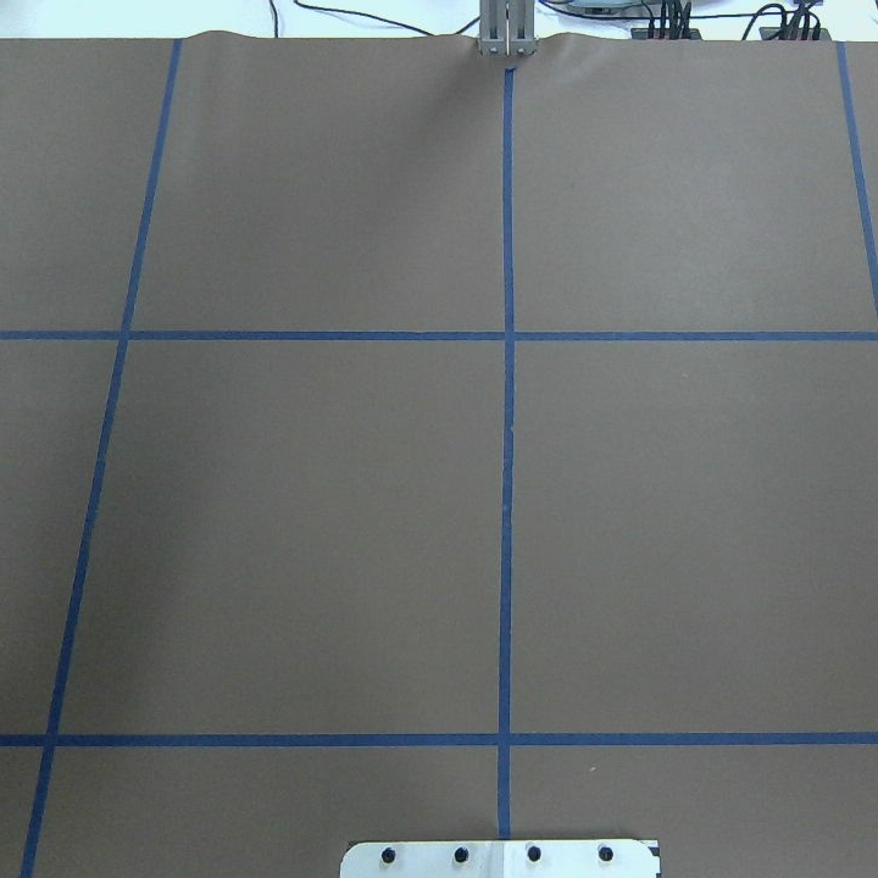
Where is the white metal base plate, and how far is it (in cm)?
(507, 859), 70.5 cm
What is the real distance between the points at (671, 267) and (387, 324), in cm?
31.7
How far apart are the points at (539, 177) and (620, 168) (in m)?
0.094
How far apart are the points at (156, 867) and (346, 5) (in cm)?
109.4
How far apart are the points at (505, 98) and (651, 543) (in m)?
0.565
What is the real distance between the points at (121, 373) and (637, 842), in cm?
68.2
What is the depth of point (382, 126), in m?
0.993
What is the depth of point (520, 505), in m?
0.832
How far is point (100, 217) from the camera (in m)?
0.942
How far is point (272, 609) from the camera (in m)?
0.795
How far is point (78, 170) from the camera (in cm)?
97.2
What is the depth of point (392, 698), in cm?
76.8
